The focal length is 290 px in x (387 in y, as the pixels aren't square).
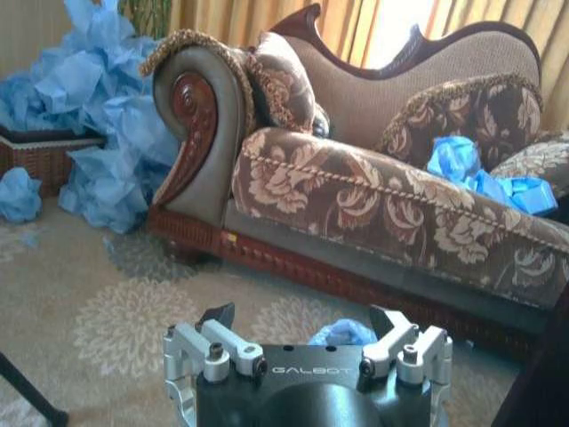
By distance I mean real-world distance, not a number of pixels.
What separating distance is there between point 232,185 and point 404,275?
0.663 m

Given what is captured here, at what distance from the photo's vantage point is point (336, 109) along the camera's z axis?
1683 millimetres

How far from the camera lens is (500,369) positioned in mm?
1174

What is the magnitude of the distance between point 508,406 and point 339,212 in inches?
23.22

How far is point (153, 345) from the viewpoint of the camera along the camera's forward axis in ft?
2.667

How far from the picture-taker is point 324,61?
1.705 metres

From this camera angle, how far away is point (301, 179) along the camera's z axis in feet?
2.995

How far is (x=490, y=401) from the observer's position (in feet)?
3.310

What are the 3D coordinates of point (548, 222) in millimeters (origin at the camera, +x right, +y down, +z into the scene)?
(918, 12, 1017)

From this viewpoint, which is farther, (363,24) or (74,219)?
(363,24)

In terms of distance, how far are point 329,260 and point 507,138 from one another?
3.760ft

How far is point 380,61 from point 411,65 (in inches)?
21.96

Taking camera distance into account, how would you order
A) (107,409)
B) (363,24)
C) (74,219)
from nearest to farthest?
(107,409), (74,219), (363,24)

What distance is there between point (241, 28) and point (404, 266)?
198.7 centimetres

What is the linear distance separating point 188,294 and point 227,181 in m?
0.323

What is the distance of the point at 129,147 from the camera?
1.195 meters

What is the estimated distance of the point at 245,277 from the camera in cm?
115.5

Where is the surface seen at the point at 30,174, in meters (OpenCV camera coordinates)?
(-0.982, -0.124, 1.098)

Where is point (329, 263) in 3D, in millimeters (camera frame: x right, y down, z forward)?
(151, 126, 1067)

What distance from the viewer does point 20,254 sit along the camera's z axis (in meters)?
0.924

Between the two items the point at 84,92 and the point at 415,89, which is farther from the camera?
the point at 415,89

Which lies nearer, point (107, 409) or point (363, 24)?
point (107, 409)

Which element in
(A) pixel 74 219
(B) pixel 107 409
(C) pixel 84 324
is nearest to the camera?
(B) pixel 107 409
